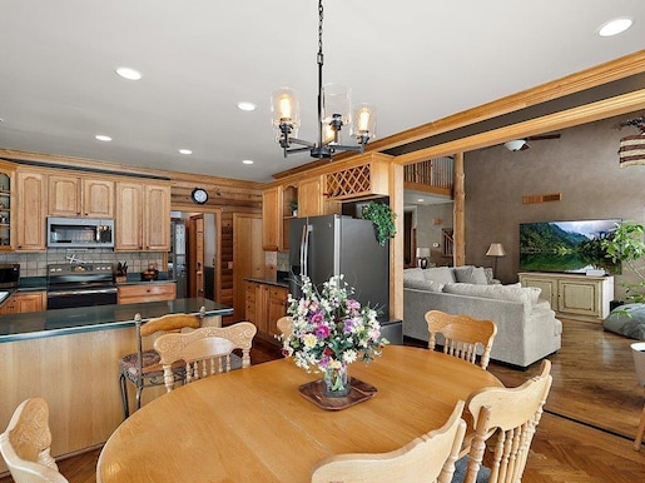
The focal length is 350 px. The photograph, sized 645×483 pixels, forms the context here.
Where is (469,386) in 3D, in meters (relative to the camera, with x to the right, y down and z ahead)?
(0.68, 0.67, 1.58)

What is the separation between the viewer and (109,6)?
181cm

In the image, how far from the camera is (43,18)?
1922 millimetres

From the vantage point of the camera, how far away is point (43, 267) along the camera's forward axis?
4.98 m

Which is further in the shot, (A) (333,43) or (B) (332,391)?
(A) (333,43)

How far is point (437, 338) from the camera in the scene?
15.6 ft

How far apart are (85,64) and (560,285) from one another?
7.76m

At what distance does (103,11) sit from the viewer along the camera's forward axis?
1.85 m

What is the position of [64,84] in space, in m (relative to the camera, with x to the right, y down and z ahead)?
(-1.86, -1.14, 2.71)

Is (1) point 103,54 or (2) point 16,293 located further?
(2) point 16,293

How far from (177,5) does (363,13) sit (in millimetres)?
908

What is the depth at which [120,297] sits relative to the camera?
16.2 ft

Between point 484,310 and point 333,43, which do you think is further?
point 484,310

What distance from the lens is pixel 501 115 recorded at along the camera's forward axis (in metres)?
2.88

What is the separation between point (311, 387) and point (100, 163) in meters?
5.04

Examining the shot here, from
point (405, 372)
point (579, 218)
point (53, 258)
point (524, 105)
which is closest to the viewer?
point (405, 372)

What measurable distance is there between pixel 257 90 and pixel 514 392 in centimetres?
258

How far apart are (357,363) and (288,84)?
200 centimetres

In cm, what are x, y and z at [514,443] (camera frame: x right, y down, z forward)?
(63, 67, 112)

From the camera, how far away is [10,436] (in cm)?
88

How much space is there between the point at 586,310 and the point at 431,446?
7209 mm

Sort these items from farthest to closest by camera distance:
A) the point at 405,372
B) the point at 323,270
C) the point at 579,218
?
1. the point at 579,218
2. the point at 323,270
3. the point at 405,372

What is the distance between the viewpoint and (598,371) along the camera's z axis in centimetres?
375
